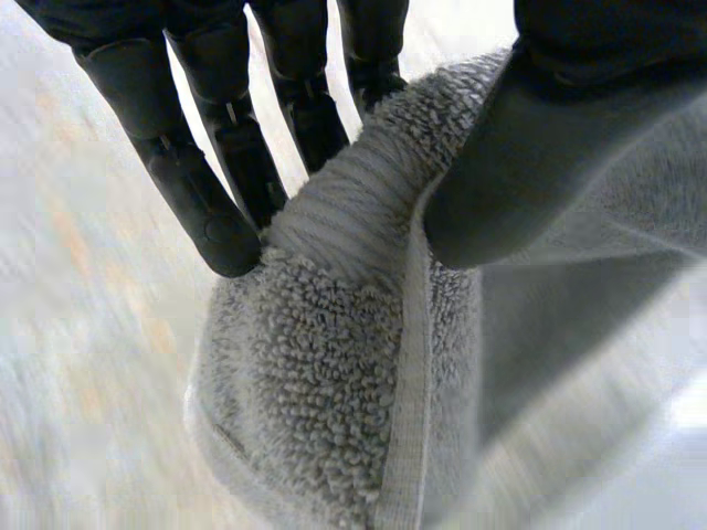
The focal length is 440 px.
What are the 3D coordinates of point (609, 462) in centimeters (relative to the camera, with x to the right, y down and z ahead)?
(34.6, 26.3, 58.3)

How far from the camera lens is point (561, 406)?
0.601 meters

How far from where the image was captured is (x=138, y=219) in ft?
1.751

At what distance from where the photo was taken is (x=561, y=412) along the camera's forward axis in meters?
0.599

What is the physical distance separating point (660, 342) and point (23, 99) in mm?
959

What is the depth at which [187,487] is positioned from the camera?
0.469 m

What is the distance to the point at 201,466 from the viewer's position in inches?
18.83

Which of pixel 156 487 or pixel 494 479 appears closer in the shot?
pixel 156 487

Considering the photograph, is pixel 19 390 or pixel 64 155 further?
pixel 64 155

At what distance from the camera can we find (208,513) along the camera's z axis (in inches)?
18.40

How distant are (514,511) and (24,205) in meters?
0.705

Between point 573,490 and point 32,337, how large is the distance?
0.686 m

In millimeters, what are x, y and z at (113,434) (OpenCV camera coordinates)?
(-262, 180, 467)

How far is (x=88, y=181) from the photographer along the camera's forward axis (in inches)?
20.93

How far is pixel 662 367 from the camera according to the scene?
0.659 meters

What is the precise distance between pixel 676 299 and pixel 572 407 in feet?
0.922

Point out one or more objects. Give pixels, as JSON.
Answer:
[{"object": "towel", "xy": [333, 420]}]

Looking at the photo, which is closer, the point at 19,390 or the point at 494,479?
the point at 19,390
